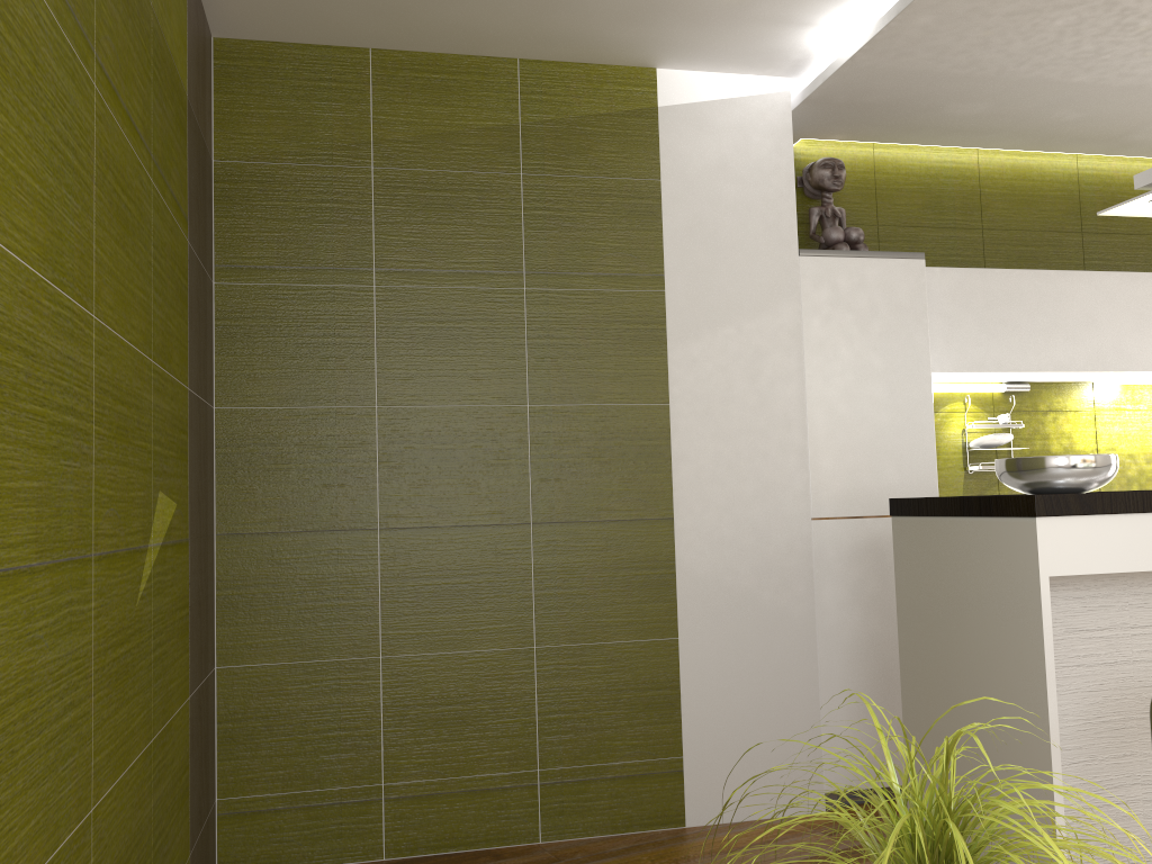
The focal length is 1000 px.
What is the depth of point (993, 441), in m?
4.301
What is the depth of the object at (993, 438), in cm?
432.9
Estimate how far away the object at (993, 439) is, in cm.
432.8
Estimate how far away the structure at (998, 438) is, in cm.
437.4
